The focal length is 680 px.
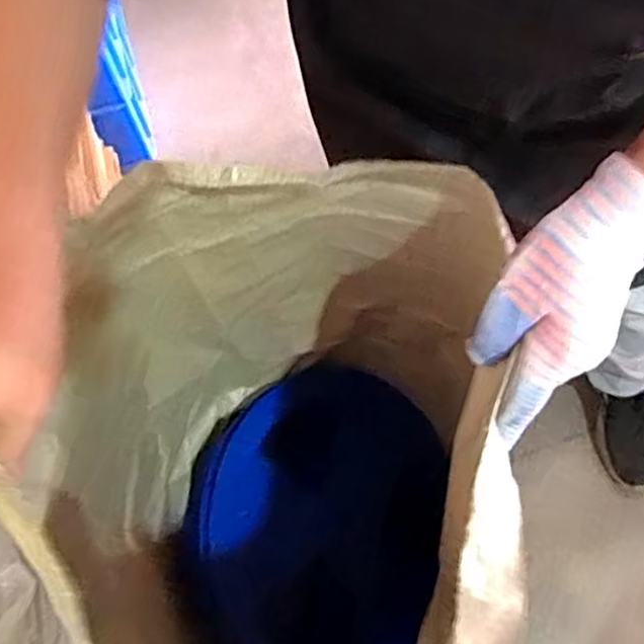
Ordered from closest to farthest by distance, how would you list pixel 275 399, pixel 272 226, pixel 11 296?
pixel 11 296, pixel 272 226, pixel 275 399

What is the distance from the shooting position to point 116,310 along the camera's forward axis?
0.543m

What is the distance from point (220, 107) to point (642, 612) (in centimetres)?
115.7

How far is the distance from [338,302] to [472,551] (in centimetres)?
32.7

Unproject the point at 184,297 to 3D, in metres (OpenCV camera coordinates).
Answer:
(-0.109, -0.025, 0.568)

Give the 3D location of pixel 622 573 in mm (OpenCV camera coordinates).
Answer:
(446, 363, 998)

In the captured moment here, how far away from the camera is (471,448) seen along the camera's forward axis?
1.306ft

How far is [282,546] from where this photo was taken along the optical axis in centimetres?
70.4

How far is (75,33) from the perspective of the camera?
346mm

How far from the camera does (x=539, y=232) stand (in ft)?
1.125

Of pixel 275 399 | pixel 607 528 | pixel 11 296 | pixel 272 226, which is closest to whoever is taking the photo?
pixel 11 296

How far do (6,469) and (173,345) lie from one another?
0.839ft

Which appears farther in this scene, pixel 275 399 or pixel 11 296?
pixel 275 399

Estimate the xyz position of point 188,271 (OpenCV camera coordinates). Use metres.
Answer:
(-0.101, -0.043, 0.541)

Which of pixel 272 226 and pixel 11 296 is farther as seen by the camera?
pixel 272 226

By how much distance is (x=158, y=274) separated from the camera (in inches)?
20.85

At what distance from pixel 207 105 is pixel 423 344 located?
915 millimetres

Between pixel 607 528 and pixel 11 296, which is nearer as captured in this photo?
pixel 11 296

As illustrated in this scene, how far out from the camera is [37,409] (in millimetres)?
371

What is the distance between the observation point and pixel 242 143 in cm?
136.4

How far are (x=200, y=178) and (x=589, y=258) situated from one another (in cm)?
24.0

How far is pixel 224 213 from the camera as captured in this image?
1.612 ft

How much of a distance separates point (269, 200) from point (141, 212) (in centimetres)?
8.5
